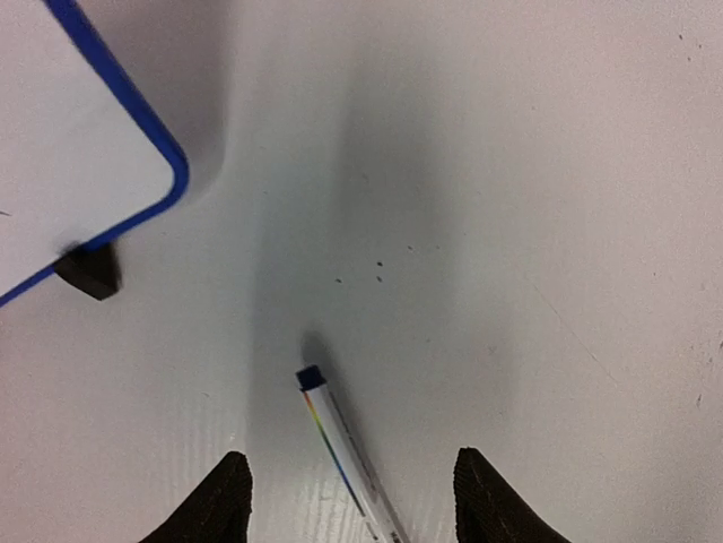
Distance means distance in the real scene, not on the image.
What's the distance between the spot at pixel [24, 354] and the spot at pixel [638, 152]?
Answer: Roughly 33.7 centimeters in a straight line.
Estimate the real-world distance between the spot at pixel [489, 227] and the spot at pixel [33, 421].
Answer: Somewhere around 24.8 centimeters.
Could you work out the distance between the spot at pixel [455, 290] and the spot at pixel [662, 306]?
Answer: The distance is about 10.7 centimeters.
